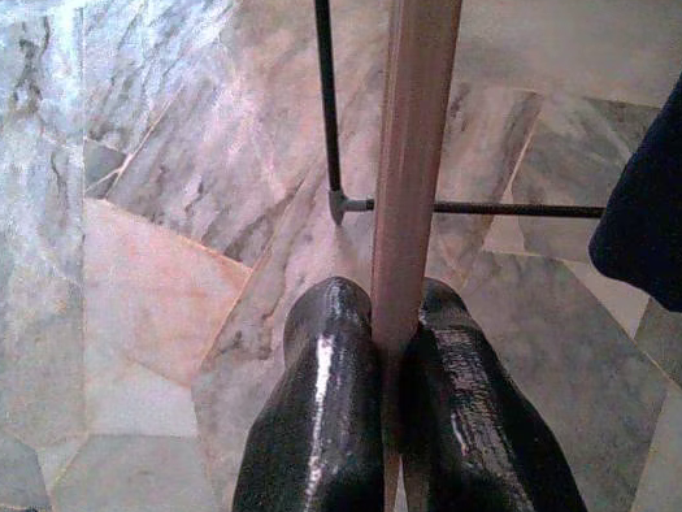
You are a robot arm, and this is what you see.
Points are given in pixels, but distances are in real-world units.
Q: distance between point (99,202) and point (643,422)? About 891 mm
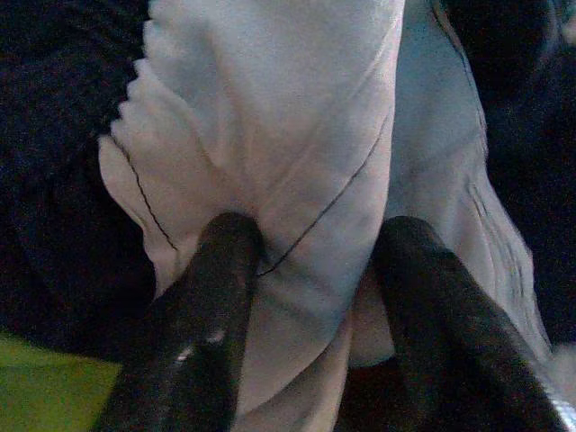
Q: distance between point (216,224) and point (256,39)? About 42 mm
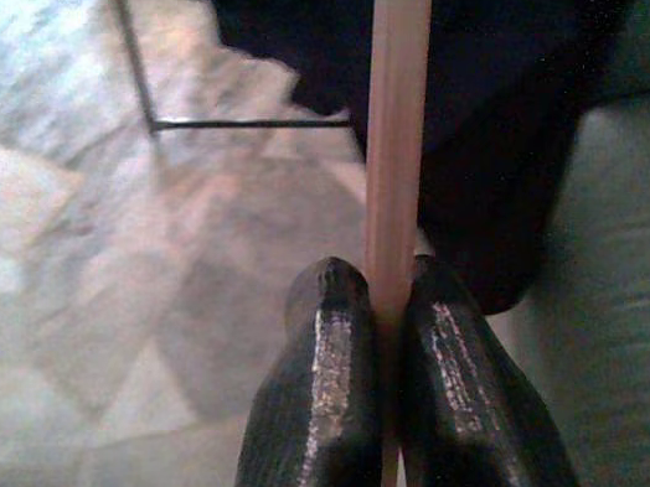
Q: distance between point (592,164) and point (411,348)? About 474 mm
